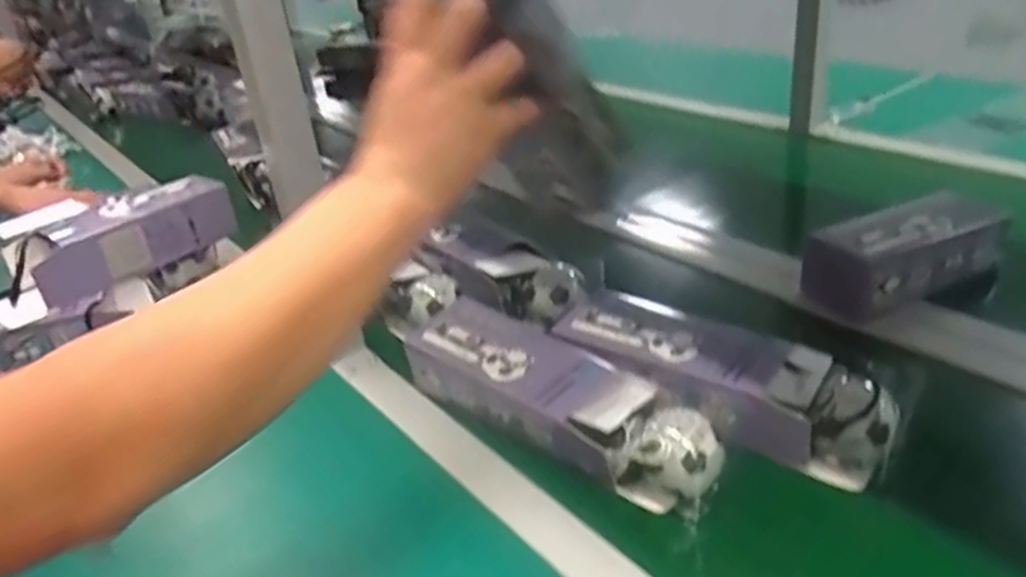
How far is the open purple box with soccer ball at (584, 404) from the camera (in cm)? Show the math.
Endpoints: (421, 328), (713, 482)
True size ≈ 27.5 cm
Size in pixels = √((713 − 421)² + (482 − 328)²) = 330 px
Focal length ≈ 770 px
Distance from the camera = focal length × true size ÷ size in pixels = 770 × 27.5 ÷ 330 = 64.2 cm
